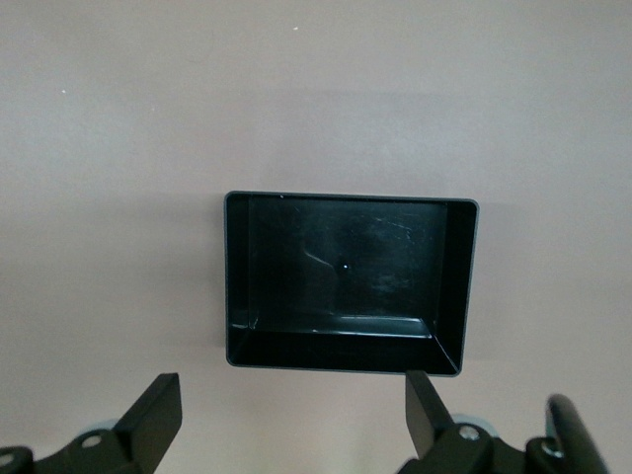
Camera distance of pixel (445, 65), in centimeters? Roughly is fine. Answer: It's 54 cm away.
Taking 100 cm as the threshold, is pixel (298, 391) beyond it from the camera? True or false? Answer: False
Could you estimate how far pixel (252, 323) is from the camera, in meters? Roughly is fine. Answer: Approximately 0.62 m.
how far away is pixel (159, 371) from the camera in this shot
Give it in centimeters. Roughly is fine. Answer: Estimated at 64 cm.
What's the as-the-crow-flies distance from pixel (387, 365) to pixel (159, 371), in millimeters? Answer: My estimate is 380 mm.
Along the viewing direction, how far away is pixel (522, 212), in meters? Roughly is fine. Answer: Pixel (522, 212) sits about 0.57 m away.
